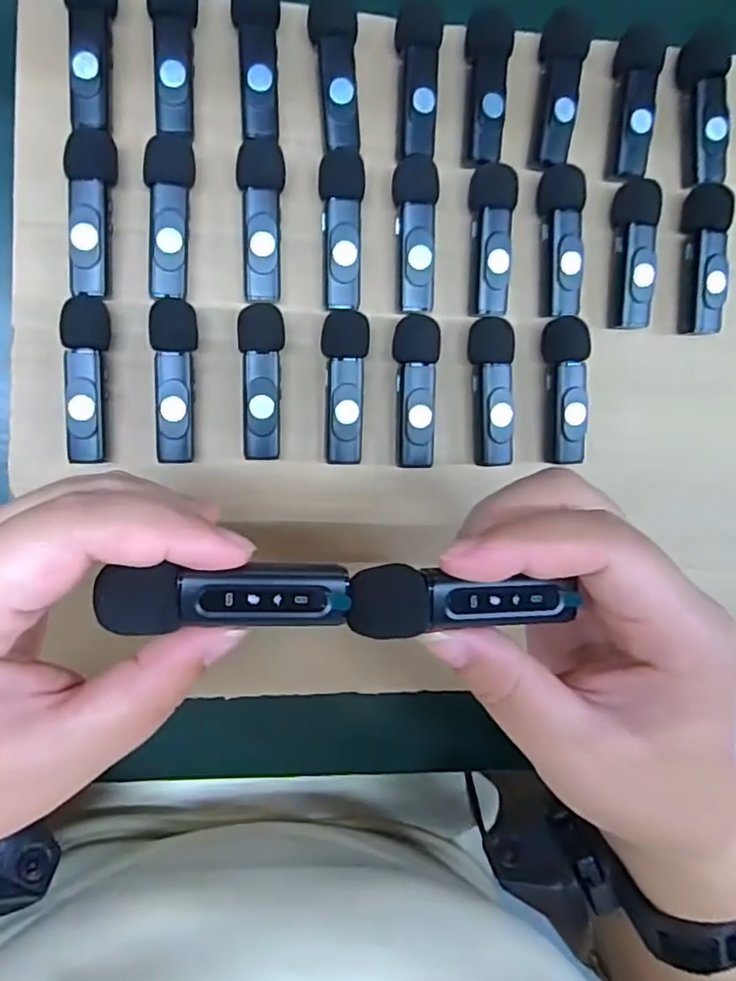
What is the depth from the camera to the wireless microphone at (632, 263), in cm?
27.6
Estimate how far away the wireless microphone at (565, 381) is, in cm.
27.6
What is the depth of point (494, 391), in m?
0.264
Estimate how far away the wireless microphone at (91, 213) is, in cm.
24.3
